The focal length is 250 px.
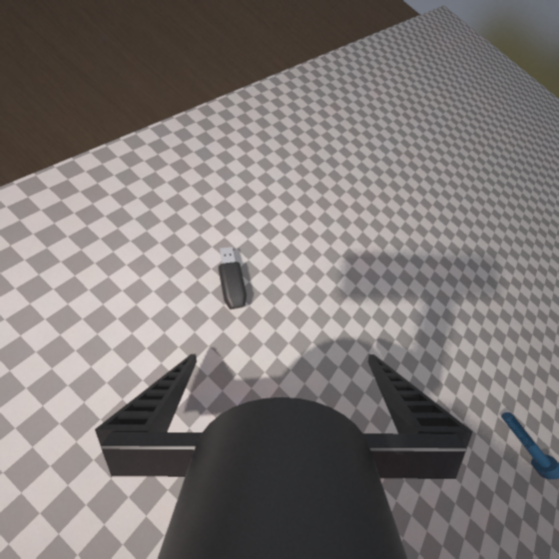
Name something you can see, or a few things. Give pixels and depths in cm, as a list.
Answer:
- bolt [538,459]: 17.5 cm
- plug [232,279]: 15.8 cm

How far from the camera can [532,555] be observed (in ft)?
0.519

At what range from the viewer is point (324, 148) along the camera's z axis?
9.73 inches

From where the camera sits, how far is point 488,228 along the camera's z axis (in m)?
0.273

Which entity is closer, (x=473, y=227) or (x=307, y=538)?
(x=307, y=538)

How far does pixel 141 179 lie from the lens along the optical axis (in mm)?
180

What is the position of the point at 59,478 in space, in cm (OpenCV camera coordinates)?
(-10.1, 9.1, 11.3)

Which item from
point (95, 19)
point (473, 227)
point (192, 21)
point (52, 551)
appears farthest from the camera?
point (192, 21)

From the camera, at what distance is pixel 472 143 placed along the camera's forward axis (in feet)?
1.094

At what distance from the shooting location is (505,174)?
32.7 cm

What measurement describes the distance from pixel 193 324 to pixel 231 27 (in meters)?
2.645

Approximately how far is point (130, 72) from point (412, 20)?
5.554ft

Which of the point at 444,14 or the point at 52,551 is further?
the point at 444,14

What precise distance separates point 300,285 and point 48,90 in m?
1.881

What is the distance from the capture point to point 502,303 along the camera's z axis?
0.772ft

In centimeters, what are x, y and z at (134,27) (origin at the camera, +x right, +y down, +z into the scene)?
(-94.1, -163.3, 160.8)

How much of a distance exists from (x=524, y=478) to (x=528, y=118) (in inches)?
21.15

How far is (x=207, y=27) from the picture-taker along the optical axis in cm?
181.9
